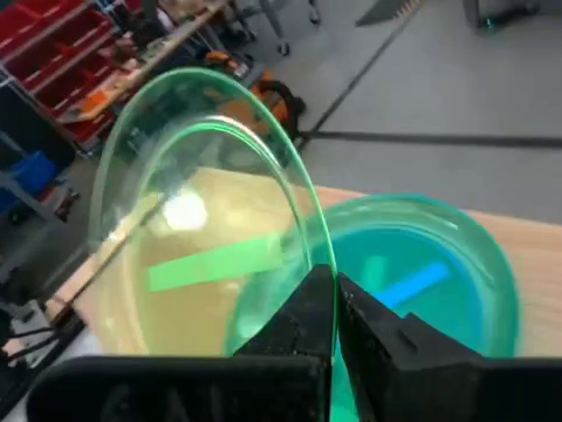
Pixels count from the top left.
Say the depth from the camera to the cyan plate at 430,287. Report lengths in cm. 18 cm
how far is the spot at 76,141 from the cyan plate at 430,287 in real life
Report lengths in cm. 446 cm
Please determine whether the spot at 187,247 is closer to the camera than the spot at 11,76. Yep
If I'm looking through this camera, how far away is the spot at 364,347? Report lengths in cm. 7 cm
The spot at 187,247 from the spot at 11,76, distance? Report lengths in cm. 436 cm
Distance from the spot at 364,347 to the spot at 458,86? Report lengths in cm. 218 cm
